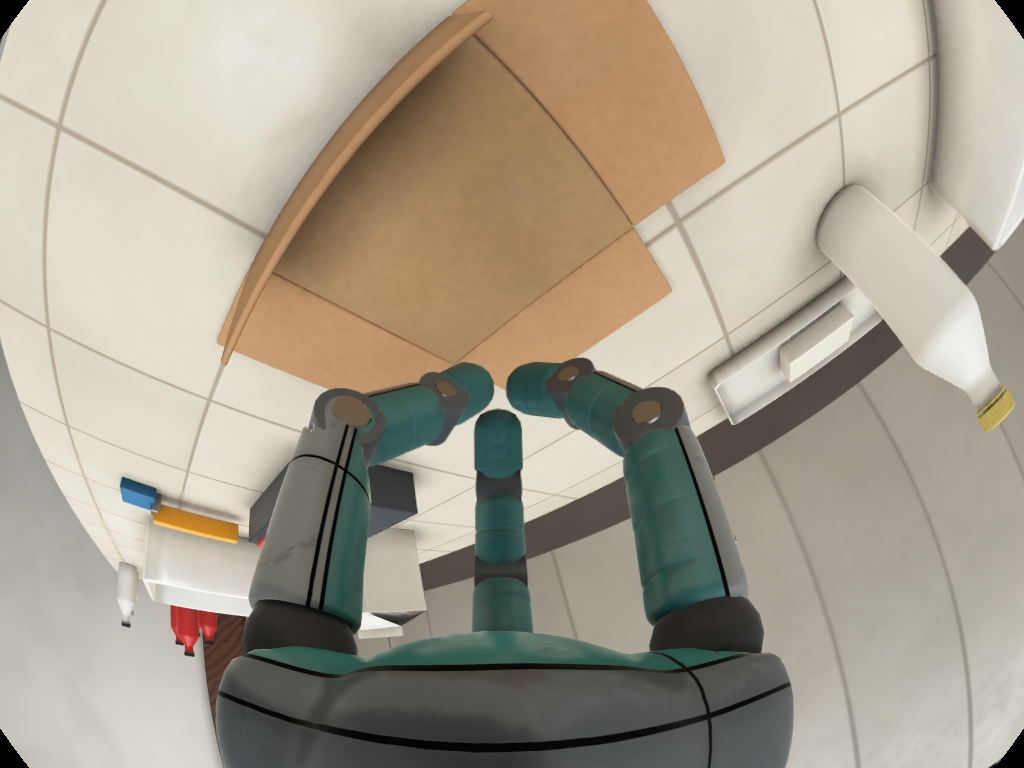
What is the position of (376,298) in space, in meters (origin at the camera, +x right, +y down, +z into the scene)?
(-0.071, -0.045, 0.183)

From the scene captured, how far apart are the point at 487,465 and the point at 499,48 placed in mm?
158

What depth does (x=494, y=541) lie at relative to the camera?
11.8cm

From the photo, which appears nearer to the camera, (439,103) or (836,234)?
(439,103)

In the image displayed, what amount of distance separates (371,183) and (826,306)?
386 mm

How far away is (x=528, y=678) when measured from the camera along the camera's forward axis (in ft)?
0.071

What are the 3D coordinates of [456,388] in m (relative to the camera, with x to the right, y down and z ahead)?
(-0.017, 0.001, 0.111)

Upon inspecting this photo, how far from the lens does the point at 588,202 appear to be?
16.5cm

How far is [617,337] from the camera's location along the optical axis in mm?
262

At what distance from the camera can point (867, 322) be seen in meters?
0.334

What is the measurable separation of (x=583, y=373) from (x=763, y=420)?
122.0 cm

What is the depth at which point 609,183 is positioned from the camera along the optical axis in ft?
0.519

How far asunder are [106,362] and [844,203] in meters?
0.538

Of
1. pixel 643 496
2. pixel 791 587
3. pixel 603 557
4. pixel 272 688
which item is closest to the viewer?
pixel 272 688

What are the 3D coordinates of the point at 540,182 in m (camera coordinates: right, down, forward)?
(0.013, -0.092, 0.152)

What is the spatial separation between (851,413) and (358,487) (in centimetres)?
62.1

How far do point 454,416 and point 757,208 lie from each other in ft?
0.746

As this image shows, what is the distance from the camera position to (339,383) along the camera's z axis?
0.228 m

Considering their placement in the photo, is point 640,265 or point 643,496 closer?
point 643,496

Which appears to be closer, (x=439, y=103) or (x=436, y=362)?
(x=439, y=103)

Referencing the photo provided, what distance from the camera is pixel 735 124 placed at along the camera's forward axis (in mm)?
137

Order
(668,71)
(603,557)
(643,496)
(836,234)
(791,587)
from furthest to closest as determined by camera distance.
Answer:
(603,557)
(791,587)
(836,234)
(668,71)
(643,496)

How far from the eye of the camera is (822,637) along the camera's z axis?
30.1 cm
